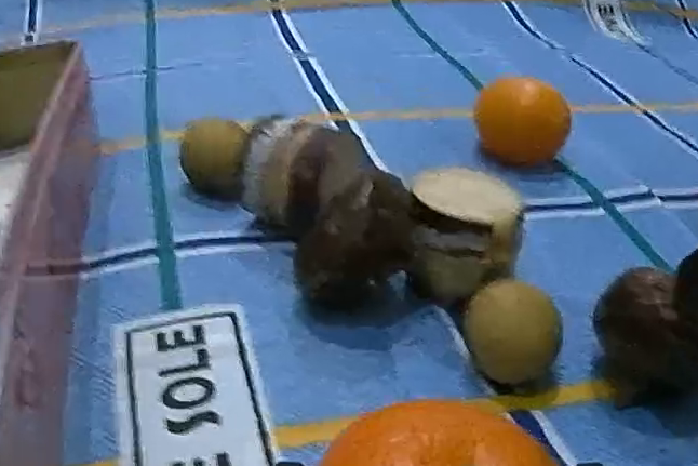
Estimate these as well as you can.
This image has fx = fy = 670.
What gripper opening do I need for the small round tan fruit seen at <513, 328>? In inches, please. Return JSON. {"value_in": 0.9}
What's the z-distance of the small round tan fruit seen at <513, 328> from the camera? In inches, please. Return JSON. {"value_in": 6.3}
